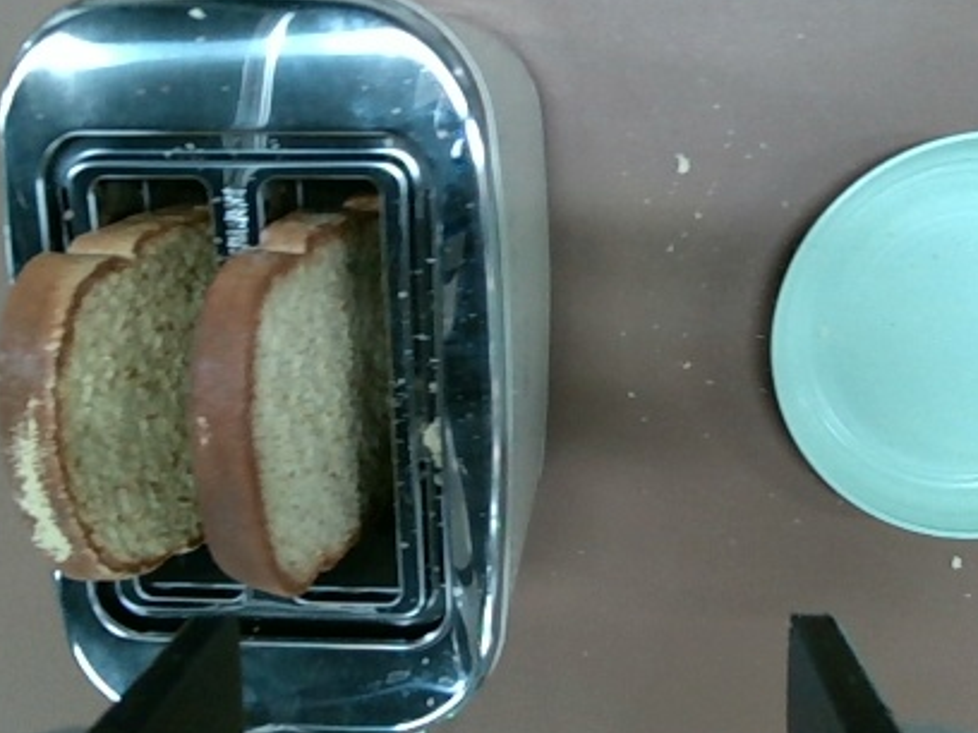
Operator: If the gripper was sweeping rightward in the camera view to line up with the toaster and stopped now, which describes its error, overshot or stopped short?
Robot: overshot
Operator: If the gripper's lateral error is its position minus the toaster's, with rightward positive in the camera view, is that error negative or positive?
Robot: positive
